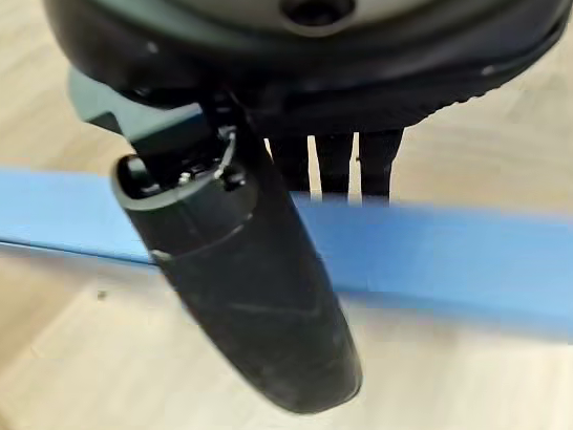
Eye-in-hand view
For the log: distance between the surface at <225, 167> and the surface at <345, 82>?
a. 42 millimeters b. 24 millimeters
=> b
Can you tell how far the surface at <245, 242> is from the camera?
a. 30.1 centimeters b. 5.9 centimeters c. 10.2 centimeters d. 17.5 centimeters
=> b
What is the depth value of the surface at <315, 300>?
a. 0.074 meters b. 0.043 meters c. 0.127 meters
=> a
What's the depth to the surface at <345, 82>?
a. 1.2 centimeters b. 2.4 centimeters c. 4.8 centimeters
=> c
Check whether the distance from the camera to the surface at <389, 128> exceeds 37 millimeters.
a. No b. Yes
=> b
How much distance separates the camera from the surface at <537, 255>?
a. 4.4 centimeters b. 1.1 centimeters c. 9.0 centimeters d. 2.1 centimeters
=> c
